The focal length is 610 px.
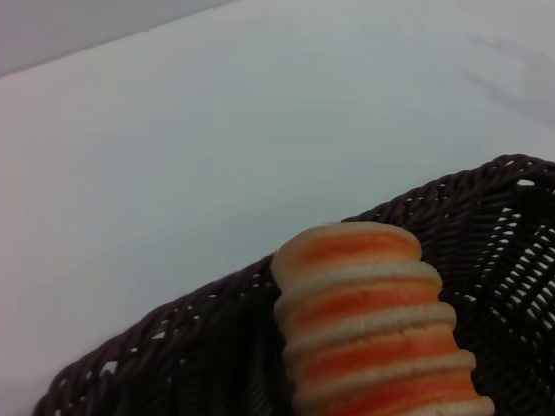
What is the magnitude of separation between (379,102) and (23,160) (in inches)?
10.36

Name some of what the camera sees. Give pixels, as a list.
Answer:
- bread (377,342)

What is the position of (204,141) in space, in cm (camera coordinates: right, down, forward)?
(-4.9, -4.5, 41.0)

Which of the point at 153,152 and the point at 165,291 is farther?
the point at 153,152

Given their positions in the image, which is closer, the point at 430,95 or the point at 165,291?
the point at 165,291

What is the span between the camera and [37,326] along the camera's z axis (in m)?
0.306

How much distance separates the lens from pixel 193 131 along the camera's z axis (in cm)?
41.2

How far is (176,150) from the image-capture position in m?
0.399

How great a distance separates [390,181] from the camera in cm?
42.8

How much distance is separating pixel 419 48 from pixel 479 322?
0.273 meters

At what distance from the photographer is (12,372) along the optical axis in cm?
29.0

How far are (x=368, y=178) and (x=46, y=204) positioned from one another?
0.211 metres

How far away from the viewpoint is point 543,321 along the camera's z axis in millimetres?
343

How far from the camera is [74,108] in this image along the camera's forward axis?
40.0 cm

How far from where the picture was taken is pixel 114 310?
0.321 meters

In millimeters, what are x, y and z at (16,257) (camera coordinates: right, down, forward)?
(-139, 26, 326)

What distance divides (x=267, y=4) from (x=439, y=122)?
0.178 metres

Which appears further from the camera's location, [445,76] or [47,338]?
[445,76]
